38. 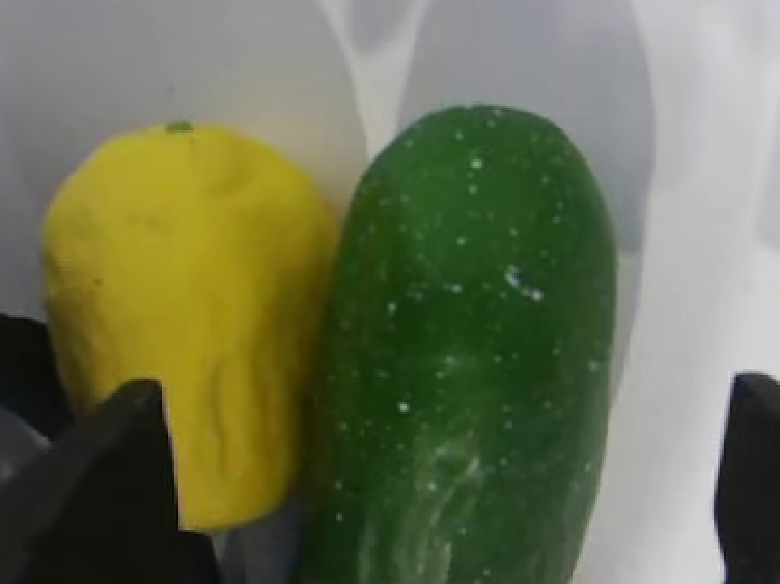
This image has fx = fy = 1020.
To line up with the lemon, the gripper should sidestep left.
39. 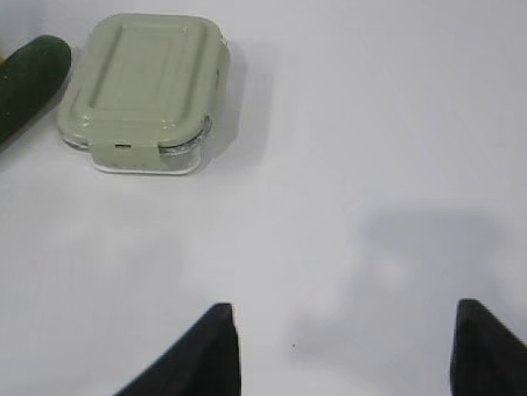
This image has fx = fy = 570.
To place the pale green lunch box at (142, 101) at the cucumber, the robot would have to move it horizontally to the left in the image.
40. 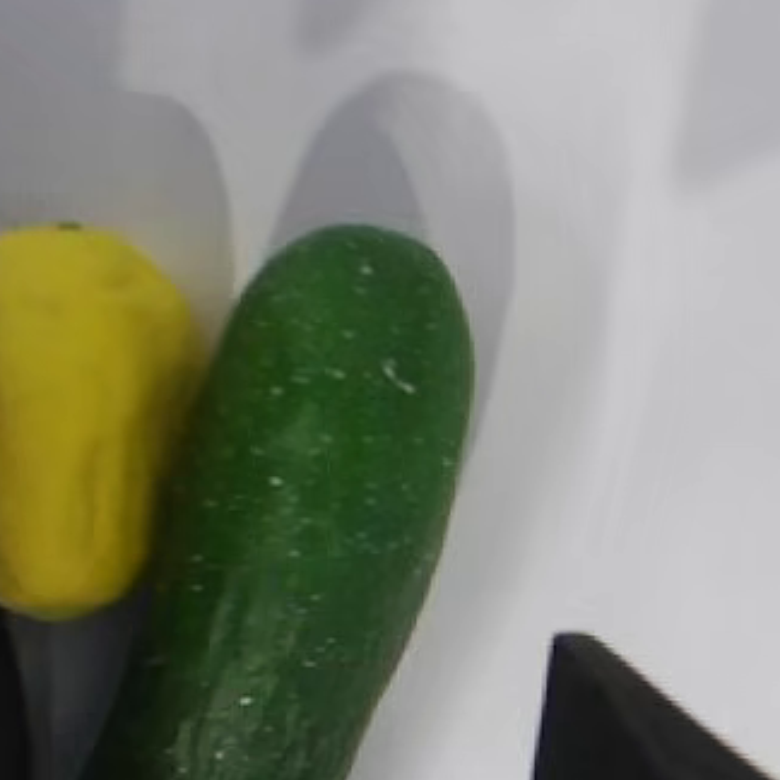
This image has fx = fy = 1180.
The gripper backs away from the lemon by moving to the right.
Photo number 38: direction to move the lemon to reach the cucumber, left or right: right
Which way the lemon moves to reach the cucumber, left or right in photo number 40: right.
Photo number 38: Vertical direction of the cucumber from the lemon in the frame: down
